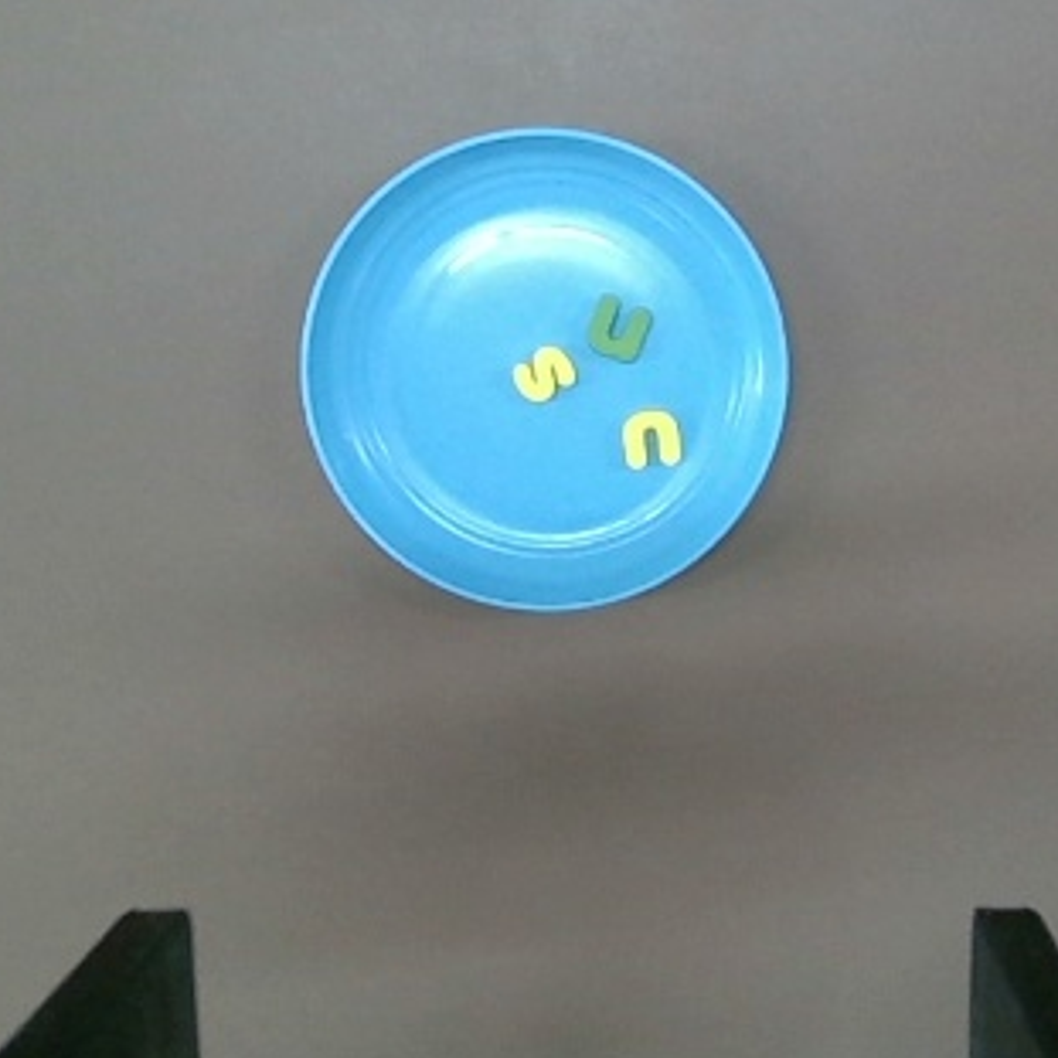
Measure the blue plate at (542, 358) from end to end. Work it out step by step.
Actual span: about 19.7 cm
Opposite edges: (301, 369), (787, 369)
Span in the image = 787 - 301 = 486 px
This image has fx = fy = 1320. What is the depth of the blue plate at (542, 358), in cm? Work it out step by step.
Distance from the camera = focal length * actual span / span in the image = 1320 * 19.7 / 486 = 53.5 cm
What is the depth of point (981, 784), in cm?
59.4
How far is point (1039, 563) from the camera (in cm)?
57.9
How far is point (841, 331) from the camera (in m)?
0.561
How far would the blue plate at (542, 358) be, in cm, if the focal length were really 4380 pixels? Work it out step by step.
Distance from the camera = focal length * actual span / span in the image = 4380 * 19.7 / 486 = 177.5 cm
